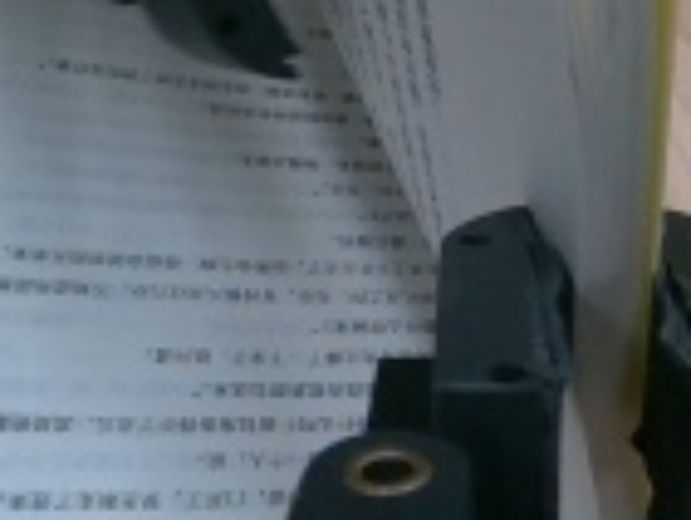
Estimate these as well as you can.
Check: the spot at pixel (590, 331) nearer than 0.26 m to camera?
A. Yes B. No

A

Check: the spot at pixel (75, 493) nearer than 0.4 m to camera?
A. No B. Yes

B

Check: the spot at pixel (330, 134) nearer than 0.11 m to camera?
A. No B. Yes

A

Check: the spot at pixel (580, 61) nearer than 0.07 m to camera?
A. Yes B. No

B

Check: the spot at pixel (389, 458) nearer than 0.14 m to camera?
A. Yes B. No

A

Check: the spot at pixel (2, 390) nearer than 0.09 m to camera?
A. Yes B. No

B

